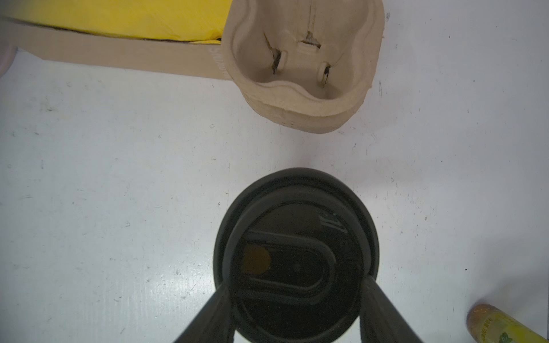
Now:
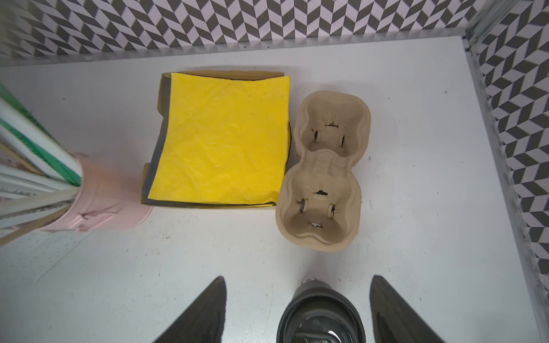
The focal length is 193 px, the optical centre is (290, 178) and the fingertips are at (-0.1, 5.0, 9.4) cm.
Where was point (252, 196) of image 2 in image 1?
[187, 31]
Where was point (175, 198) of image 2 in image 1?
[41, 18]
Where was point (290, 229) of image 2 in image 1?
[250, 76]
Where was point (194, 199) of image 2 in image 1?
[75, 24]
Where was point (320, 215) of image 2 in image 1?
[305, 80]
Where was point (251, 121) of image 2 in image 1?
out of view
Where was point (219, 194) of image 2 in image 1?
[125, 22]
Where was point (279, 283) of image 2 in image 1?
[238, 189]
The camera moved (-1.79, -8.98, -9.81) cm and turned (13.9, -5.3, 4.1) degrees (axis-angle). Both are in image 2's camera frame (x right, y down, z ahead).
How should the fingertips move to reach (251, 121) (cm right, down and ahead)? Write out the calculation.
Same point in image 1: out of view, so can't triangulate
Depth by eye ≈ 31.3 cm
Right of the camera ≈ -6.3 cm
Down from the camera ≈ -8.7 cm
Offset = (right, down, depth) - fingertips = (-6.3, -8.7, 31.3) - (-0.1, 5.0, 9.4) = (-6.2, -13.7, 21.9) cm
Between the fingers? no
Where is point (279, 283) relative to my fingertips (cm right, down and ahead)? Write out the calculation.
Same point in image 1: (238, 189)
Lens distortion: small, but non-square pixels can throw off triangulation
Depth by eye ≈ 30.0 cm
Right of the camera ≈ -1.8 cm
Down from the camera ≈ 15.3 cm
Offset = (right, down, depth) - fingertips = (-1.8, 15.3, 30.0) - (-0.1, 5.0, 9.4) = (-1.7, 10.3, 20.6) cm
Between the fingers? no
